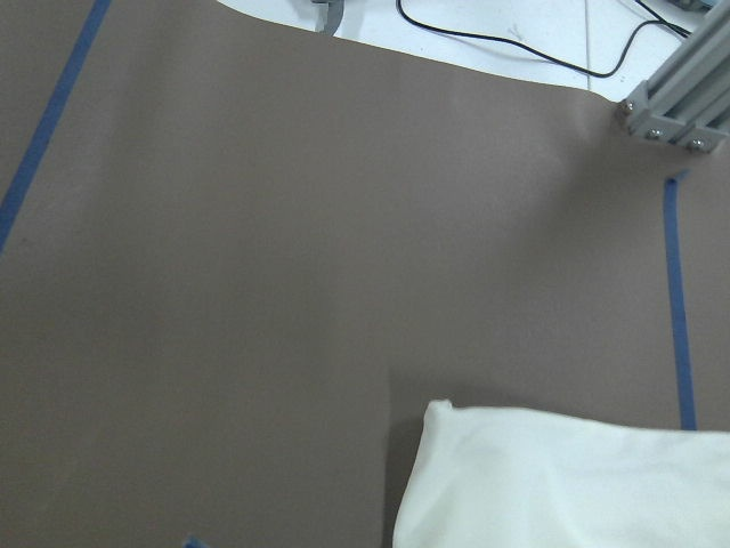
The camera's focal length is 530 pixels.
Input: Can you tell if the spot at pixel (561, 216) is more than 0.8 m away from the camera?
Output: no
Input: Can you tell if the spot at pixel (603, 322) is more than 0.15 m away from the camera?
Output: yes
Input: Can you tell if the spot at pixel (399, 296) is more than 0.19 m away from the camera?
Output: yes
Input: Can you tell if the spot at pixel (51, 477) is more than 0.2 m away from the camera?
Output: yes
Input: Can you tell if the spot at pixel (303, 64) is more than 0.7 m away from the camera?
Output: no
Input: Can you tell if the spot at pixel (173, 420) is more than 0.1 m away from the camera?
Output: yes
